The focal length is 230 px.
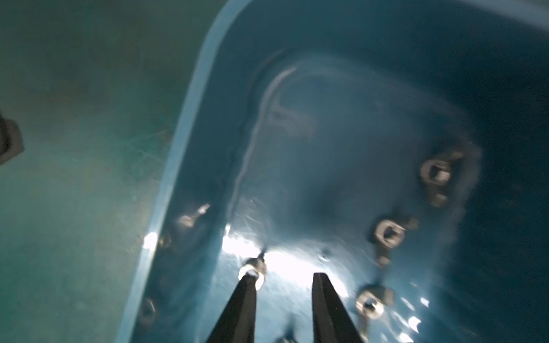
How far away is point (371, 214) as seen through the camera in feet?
0.496

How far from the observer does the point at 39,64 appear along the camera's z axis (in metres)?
0.153

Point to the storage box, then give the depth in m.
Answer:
(188,103), 0.086 m

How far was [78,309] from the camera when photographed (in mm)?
162

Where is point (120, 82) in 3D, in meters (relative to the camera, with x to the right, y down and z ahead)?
(-0.106, -0.057, 0.153)

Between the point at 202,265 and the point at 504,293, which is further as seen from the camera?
the point at 202,265

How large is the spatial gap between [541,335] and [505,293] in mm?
17

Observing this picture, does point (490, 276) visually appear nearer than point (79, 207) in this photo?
Yes

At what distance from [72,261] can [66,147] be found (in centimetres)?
7.5

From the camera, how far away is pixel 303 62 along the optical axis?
144 mm

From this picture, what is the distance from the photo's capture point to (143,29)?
5.96 inches

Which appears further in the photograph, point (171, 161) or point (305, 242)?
point (305, 242)

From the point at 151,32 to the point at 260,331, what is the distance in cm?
20.3

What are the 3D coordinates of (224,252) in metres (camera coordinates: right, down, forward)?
(-0.034, 0.051, 0.156)

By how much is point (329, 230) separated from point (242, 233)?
0.058 metres

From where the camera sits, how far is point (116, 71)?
0.501 ft

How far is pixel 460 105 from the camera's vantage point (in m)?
0.143

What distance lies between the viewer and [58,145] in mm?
156
